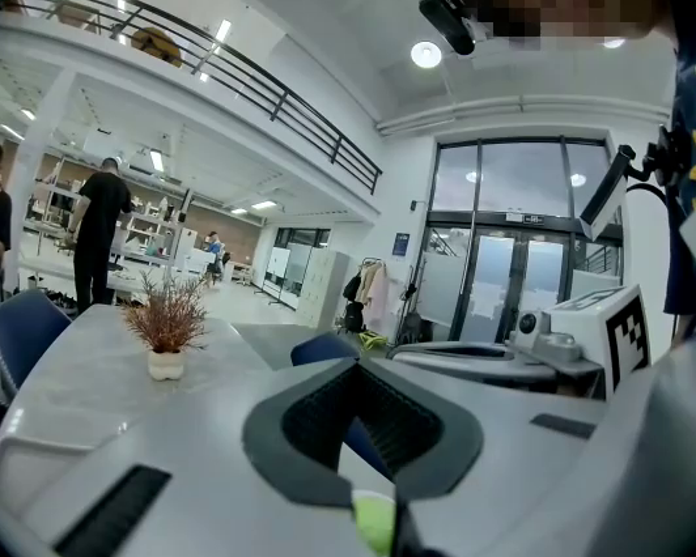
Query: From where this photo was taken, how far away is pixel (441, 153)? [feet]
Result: It's about 11.9 feet away.
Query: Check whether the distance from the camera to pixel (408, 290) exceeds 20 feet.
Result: nope
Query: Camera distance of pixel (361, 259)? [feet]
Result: 13.9 feet.
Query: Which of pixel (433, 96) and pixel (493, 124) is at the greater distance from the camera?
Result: Pixel (433, 96).
